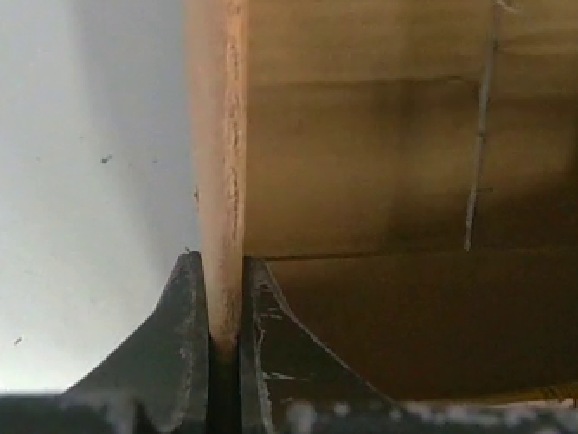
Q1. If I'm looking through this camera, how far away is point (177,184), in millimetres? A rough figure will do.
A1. 229

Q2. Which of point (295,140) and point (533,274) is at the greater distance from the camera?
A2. point (533,274)

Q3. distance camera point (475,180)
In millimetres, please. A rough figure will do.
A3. 215

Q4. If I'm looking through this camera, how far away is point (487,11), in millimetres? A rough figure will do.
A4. 193

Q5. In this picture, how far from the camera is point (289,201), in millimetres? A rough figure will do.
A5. 204

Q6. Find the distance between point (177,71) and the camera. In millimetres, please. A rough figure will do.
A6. 215

